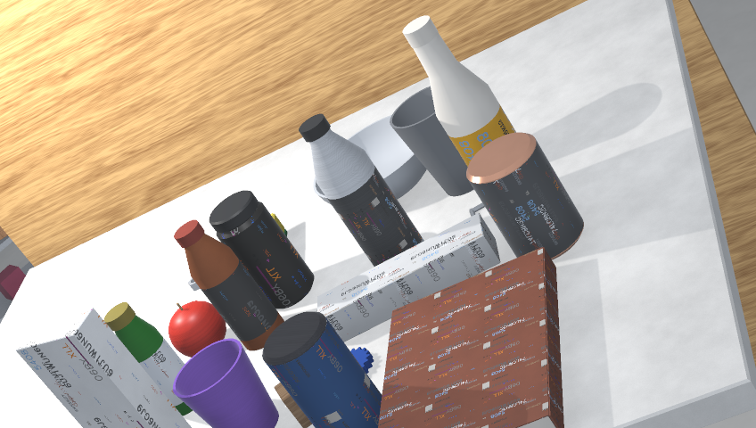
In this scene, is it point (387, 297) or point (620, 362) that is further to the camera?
point (387, 297)

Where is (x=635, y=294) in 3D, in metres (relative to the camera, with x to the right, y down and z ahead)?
(0.224, 0.070, 1.192)

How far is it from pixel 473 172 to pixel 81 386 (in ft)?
1.416

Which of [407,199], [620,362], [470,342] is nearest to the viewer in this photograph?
[620,362]

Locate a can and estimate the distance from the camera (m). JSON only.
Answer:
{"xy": [322, 374], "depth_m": 1.183}

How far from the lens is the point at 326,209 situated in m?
1.665

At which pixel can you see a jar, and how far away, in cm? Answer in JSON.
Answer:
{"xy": [262, 249], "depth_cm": 147.5}

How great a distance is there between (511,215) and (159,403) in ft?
1.289

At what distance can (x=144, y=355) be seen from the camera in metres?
1.411

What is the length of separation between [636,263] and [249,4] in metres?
0.790

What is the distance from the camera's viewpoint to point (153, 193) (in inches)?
78.80

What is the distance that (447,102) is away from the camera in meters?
1.334

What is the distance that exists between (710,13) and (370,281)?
1994 mm

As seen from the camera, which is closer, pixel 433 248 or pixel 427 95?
pixel 433 248

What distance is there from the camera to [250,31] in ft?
6.059

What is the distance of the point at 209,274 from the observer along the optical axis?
142.8 cm

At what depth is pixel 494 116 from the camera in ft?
4.411

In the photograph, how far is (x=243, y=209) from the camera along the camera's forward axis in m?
1.459

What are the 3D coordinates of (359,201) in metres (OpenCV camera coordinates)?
(-0.019, -0.013, 1.391)
